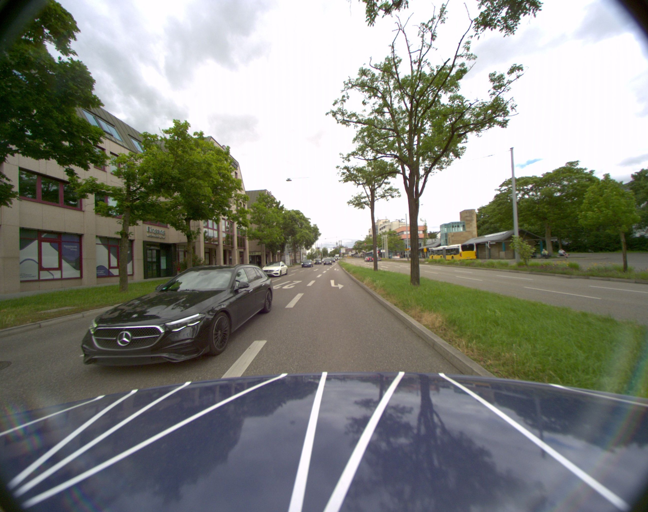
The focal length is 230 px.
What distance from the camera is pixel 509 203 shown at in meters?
33.1

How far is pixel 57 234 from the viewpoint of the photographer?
14.2 metres

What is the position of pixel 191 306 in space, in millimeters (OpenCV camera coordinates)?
(-2385, 848, 4044)

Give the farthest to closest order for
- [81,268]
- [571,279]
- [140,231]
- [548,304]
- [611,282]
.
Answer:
[140,231], [81,268], [571,279], [611,282], [548,304]

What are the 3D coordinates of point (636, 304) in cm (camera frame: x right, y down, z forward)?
(978, 145, 715)

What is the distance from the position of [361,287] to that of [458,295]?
5.00 metres

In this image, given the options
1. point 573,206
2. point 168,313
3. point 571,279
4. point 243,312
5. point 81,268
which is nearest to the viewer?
point 168,313

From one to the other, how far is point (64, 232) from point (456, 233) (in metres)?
63.1

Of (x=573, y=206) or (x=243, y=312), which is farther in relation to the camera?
(x=573, y=206)

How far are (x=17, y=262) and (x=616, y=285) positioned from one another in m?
30.8

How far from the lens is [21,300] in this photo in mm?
10336

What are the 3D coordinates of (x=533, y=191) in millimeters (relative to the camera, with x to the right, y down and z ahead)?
(32934, -10630, 36008)

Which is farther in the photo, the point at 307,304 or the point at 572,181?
the point at 572,181

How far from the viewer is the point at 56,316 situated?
6648 mm

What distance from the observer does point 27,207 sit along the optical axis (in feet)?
41.4

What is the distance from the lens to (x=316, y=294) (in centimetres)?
1055

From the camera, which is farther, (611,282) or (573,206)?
(573,206)

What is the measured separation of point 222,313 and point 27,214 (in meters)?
17.2

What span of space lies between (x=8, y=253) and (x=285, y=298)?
48.9 feet

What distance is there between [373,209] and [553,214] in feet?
94.6

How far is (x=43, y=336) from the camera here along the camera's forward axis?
5598 millimetres

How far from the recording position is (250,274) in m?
6.20

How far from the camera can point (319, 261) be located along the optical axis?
196 ft
